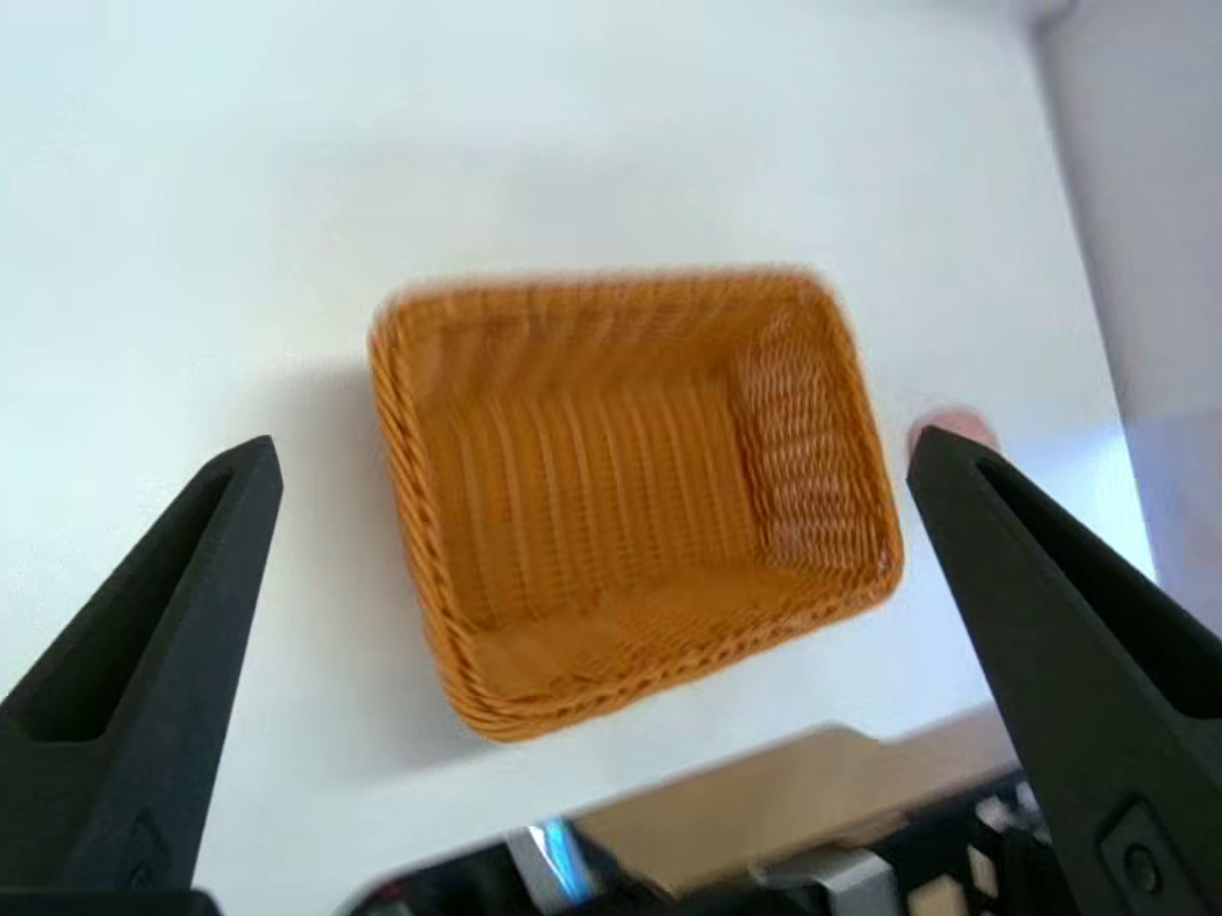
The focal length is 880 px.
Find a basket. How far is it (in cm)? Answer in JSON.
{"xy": [802, 407], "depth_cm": 51.9}
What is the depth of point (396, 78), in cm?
50.3
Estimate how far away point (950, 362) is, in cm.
70.6
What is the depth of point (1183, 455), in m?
0.77
